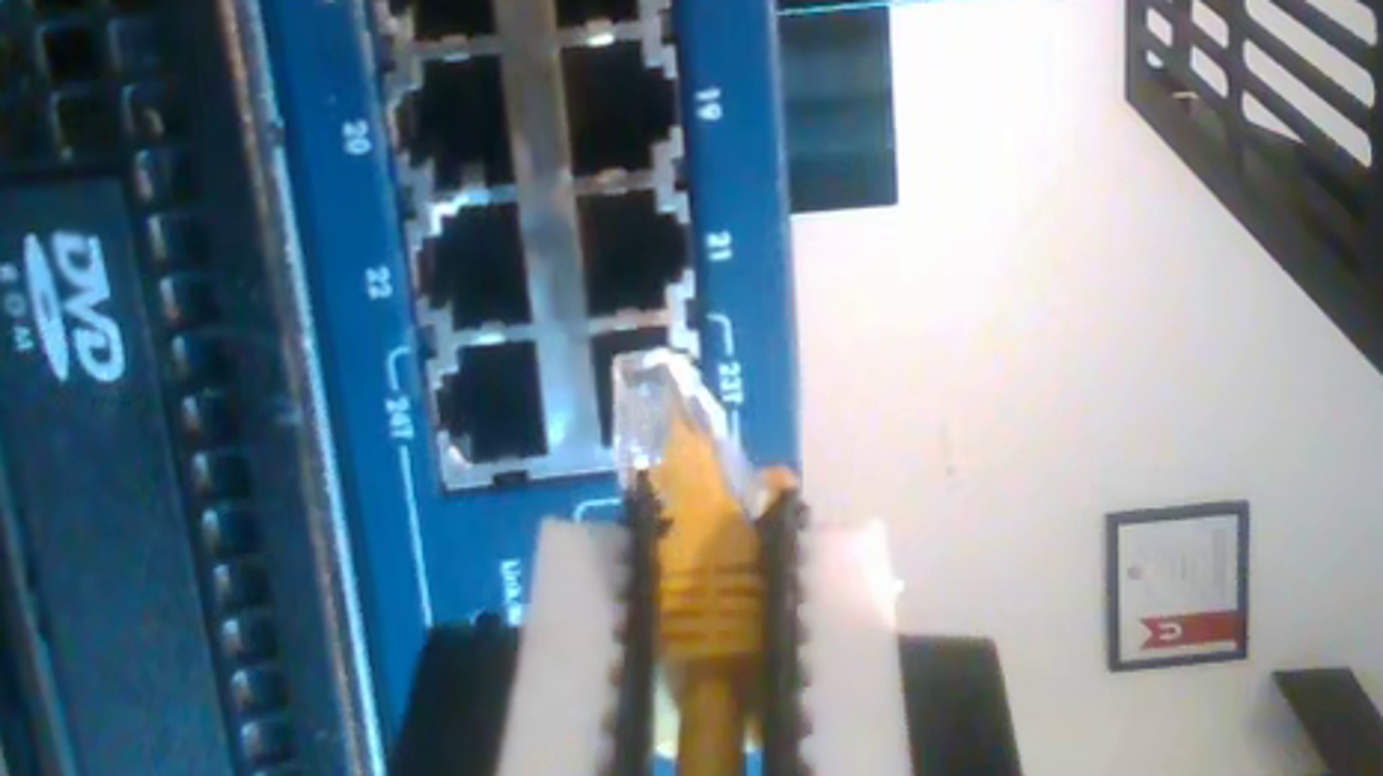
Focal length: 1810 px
[INFO] the small framed certificate at [1173, 560]_width (metres): 0.30
